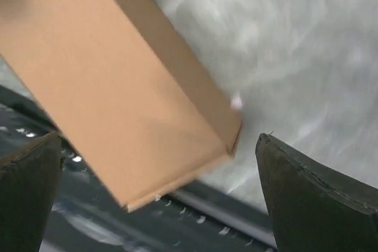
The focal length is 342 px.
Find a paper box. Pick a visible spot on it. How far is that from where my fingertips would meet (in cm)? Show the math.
Where the fingertips would meet: at (158, 142), depth ≈ 14.9 cm
Paper box: at (105, 85), depth ≈ 21.1 cm
Ahead = object depth − fingertip depth = 21.1 − 14.9 = 6.2 cm
Right of the fingertips ≈ -3.5 cm
Down from the fingertips ≈ -2.8 cm
Total distance = √(ahead² + right² + down²) = √(6.2² + (-3.5)² + (-2.8)²) = 7.7 cm
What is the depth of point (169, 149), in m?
0.21
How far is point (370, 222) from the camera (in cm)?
6.4
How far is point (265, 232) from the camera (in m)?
0.27
